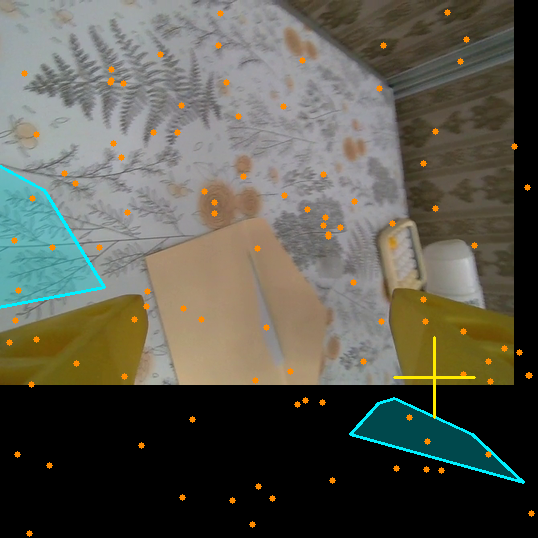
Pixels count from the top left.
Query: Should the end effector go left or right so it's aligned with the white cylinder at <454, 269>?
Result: Right
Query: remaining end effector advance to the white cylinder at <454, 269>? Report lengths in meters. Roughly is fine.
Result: About 0.05 meters
